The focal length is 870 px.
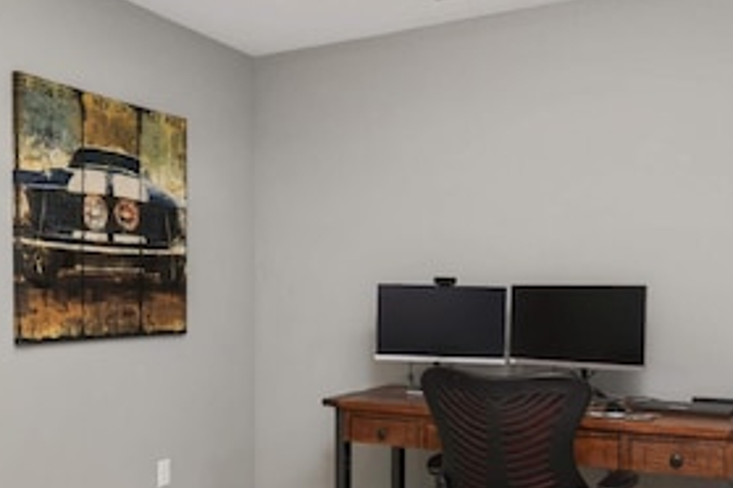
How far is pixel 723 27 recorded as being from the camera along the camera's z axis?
11.9ft

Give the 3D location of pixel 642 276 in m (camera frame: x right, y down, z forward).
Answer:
(1.11, 0.14, 3.69)

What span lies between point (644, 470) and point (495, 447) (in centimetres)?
57

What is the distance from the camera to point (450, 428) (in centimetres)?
281

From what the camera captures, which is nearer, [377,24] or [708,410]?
[708,410]

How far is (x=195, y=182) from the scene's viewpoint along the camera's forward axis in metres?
4.10

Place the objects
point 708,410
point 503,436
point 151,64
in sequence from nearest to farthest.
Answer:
point 503,436
point 708,410
point 151,64

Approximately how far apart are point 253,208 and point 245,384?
91cm

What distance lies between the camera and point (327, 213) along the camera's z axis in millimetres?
4349

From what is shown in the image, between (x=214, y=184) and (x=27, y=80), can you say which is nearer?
(x=27, y=80)

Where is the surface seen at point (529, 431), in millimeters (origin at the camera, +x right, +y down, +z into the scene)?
(484, 572, 2665)

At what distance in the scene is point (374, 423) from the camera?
11.2 ft

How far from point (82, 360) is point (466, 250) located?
176cm

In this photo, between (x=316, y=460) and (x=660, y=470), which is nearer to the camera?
(x=660, y=470)

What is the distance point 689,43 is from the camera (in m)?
3.67

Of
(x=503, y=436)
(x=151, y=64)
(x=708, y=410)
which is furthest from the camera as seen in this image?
(x=151, y=64)

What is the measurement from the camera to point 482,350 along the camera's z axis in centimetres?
368

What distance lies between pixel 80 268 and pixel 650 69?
2422mm

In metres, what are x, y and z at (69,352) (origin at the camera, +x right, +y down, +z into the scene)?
(-1.17, 0.43, 3.32)

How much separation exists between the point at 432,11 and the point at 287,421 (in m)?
2.06

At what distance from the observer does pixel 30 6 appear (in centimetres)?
319

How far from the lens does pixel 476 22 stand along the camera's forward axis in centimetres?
407

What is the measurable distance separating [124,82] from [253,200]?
106 centimetres
